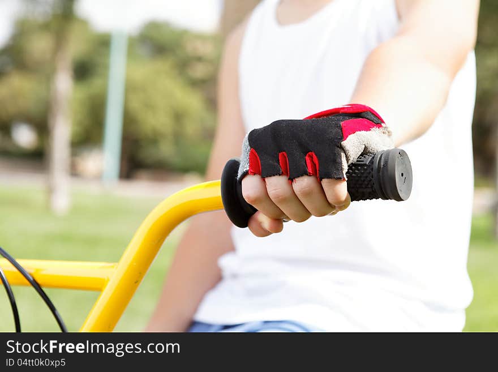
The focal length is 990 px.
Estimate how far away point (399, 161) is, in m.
0.59
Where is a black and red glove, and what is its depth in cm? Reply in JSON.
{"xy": [314, 143], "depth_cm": 58.7}
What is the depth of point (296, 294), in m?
0.83
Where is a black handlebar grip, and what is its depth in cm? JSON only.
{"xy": [359, 175], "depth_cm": 59.5}
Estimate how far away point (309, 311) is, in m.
0.81
